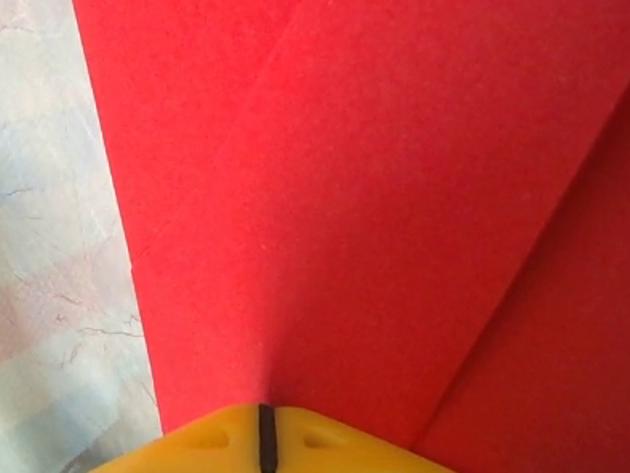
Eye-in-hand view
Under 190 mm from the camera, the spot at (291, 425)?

yes

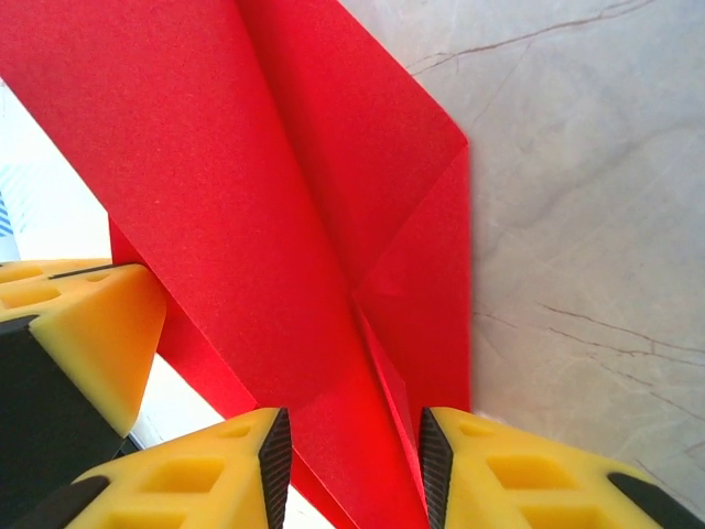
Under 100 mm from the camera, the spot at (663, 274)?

yes

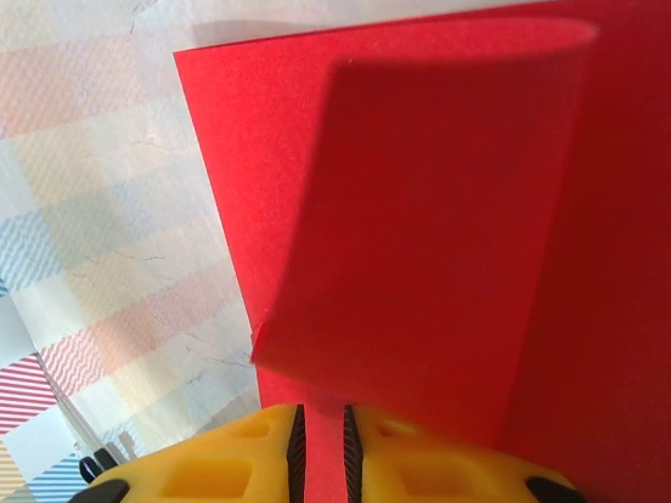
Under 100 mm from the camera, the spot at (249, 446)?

yes

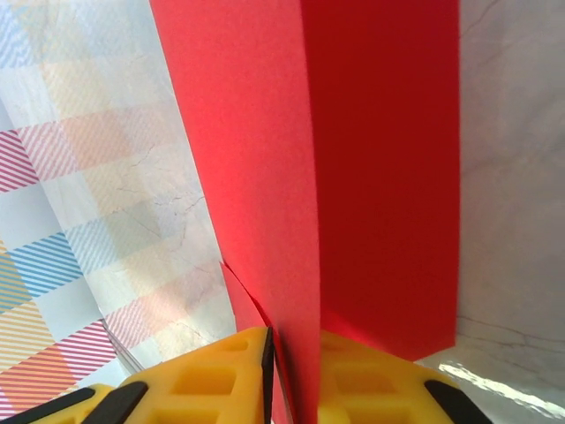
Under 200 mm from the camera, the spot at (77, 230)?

no

